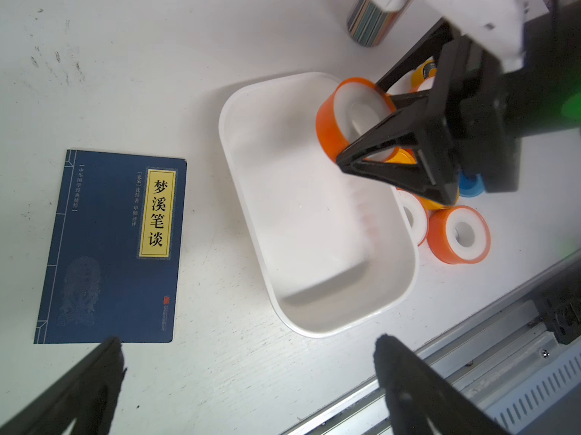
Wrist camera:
The arm's lateral step to align the jaws with the yellow label @ (157, 214) is 11 cm left.
The depth of the yellow label @ (157, 214) is 28 cm.
